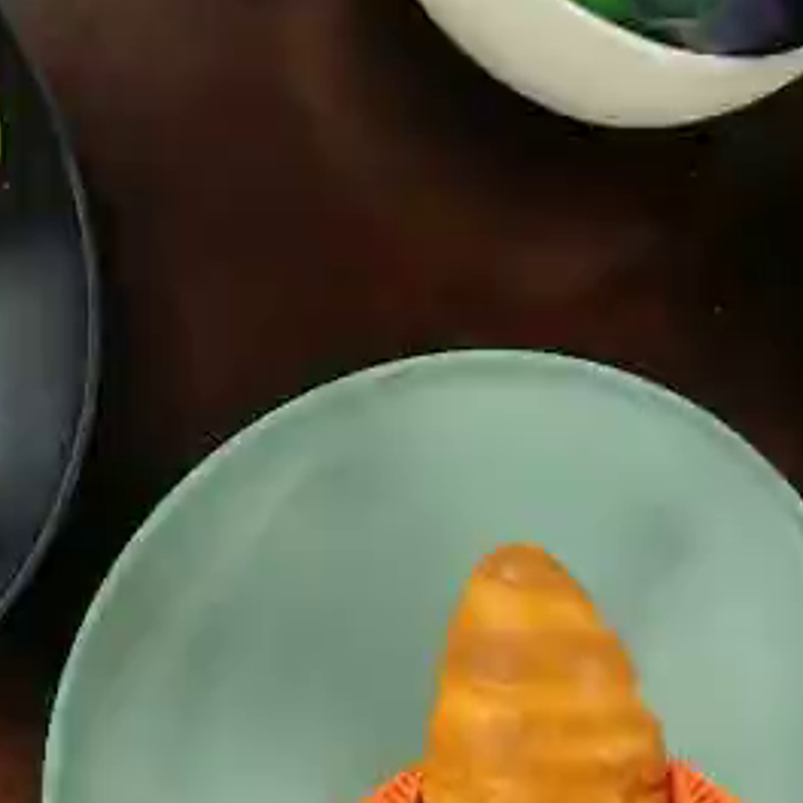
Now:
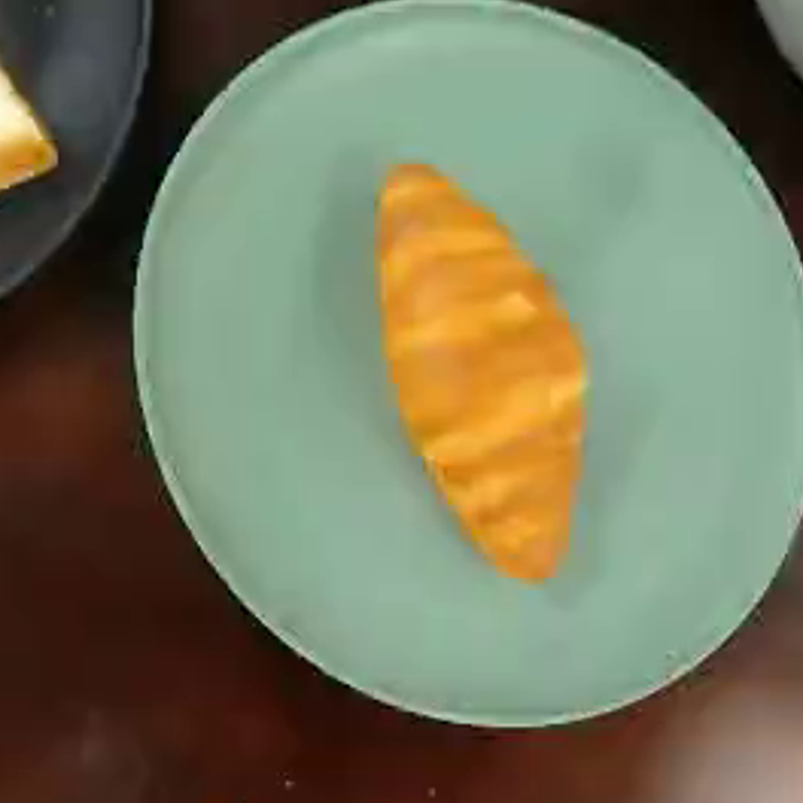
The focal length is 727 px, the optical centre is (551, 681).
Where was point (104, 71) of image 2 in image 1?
[34, 434]
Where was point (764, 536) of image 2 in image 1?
out of view
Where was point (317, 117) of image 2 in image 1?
[308, 492]
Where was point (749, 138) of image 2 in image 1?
out of view
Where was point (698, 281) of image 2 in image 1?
[749, 653]
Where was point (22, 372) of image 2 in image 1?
out of view
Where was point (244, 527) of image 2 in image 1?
out of view
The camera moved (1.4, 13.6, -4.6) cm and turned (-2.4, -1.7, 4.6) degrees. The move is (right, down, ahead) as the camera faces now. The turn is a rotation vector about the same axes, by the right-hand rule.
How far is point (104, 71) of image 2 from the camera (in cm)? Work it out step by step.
Match in image 1: (34, 434)
Lens distortion: too large to triangulate
Depth by eye ≈ 22.6 cm
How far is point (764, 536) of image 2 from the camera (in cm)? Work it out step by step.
Match in image 1: out of view, so can't triangulate
Depth by eye ≈ 30.5 cm
